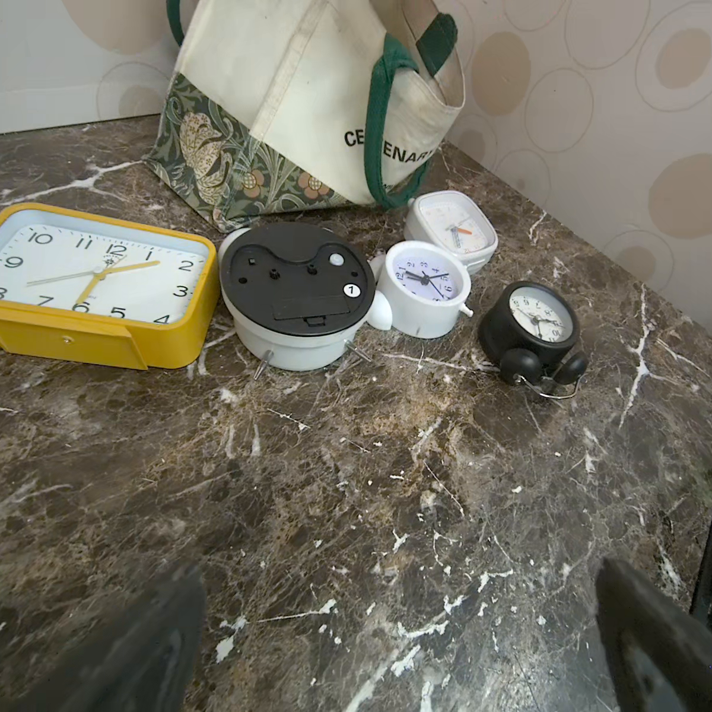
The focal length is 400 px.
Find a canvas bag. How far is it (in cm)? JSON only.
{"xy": [317, 97], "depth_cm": 34.9}
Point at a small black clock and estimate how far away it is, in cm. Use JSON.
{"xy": [527, 330], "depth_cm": 36.1}
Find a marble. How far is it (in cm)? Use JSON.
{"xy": [396, 508], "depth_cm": 28.0}
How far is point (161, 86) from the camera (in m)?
0.50
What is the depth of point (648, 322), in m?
0.50
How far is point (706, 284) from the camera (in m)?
0.57
